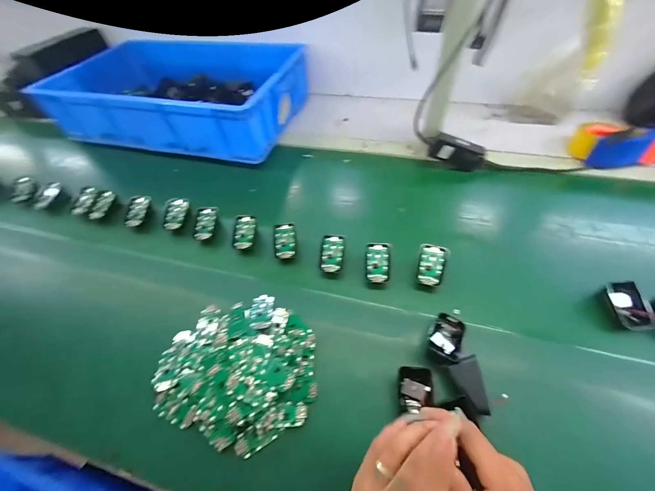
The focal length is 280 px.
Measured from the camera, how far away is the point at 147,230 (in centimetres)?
58.2

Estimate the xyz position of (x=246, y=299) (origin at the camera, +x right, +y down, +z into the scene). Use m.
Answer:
(-0.145, 0.097, 0.498)

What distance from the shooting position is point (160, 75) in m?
1.049

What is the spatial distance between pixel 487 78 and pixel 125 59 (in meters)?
1.161

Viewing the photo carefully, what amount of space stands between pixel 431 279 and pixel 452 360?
13.3 centimetres

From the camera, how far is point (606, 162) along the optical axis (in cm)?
59.7

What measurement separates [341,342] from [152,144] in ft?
2.290

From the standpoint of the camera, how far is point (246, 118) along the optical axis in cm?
63.4

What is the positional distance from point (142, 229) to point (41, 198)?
1.063ft

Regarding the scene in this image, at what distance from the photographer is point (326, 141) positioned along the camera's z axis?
0.739m

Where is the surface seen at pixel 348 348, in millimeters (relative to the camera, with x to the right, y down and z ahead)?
(32, 152, 407)

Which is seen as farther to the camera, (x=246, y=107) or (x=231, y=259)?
(x=246, y=107)

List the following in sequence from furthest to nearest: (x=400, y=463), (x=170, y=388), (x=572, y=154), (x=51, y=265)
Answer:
(x=51, y=265)
(x=572, y=154)
(x=170, y=388)
(x=400, y=463)

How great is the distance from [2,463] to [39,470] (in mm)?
106

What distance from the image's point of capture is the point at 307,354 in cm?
40.8

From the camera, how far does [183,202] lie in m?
0.581

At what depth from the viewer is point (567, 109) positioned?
27.80 inches

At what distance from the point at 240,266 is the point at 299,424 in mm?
290

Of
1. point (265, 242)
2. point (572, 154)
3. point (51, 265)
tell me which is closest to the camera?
point (265, 242)

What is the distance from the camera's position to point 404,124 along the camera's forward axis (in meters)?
0.702

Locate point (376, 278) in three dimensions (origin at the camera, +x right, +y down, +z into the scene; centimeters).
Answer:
(8.3, 5.6, 46.9)

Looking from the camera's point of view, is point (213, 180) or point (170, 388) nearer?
point (170, 388)

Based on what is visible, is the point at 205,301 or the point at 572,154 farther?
the point at 572,154
